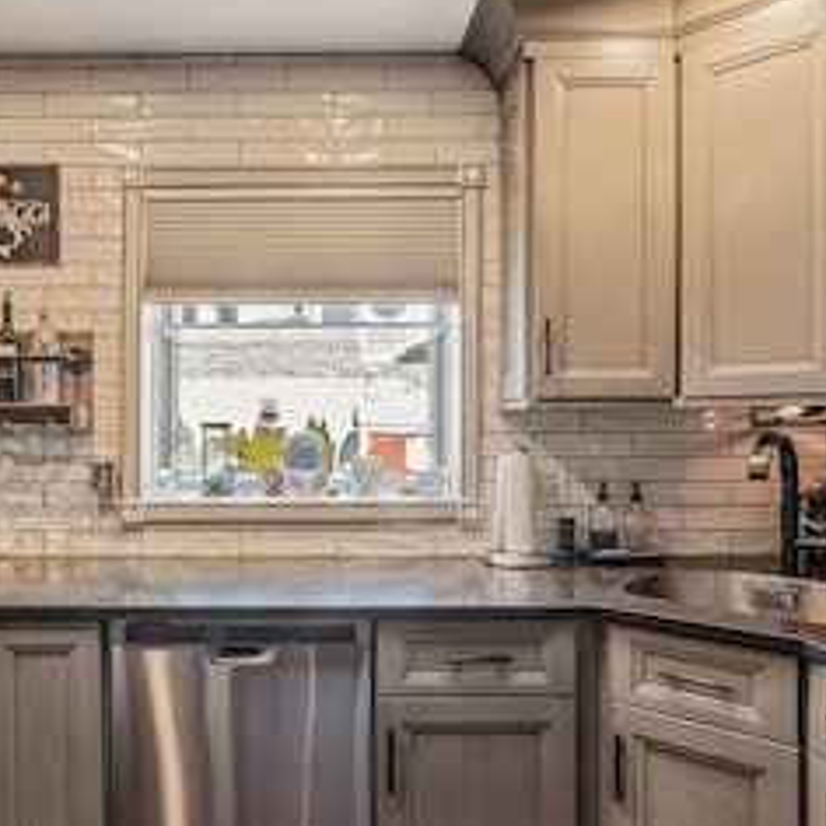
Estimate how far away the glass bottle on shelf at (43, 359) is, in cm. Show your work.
Opposite edges: (44, 313), (46, 405)
Real size ≈ 27.5 cm
Apparent size = √((46 − 44)² + (405 − 313)²) = 92 px
Focal length ≈ 960 px
Distance = focal length × real size / apparent size = 960 × 27.5 / 92 = 287.0 cm
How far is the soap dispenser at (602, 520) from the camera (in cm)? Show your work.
Opposite edges: (602, 480), (602, 551)
Real size ≈ 21.1 cm
Apparent size = 551 − 480 = 71 px
Distance = focal length × real size / apparent size = 960 × 21.1 / 71 = 285.3 cm
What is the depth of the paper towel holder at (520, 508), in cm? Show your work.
Opposite edges: (520, 448), (520, 569)
Real size ≈ 34.3 cm
Apparent size = 569 − 448 = 121 px
Distance = focal length × real size / apparent size = 960 × 34.3 / 121 = 272.1 cm
